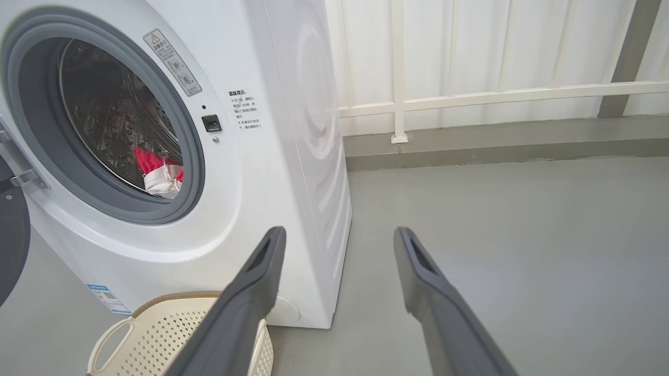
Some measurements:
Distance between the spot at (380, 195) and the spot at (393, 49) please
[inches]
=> 23.7 inches
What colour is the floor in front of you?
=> The floor is grey.
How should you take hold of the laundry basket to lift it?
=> Grip it by its rim or handle.
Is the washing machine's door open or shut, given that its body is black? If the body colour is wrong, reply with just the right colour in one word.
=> White.
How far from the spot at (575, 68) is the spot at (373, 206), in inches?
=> 38.5 inches
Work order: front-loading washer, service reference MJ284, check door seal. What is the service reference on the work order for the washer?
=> The service reference is MJ284.
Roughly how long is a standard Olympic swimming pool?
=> 50 metres
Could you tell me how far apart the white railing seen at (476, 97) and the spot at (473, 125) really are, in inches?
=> 6.4 inches
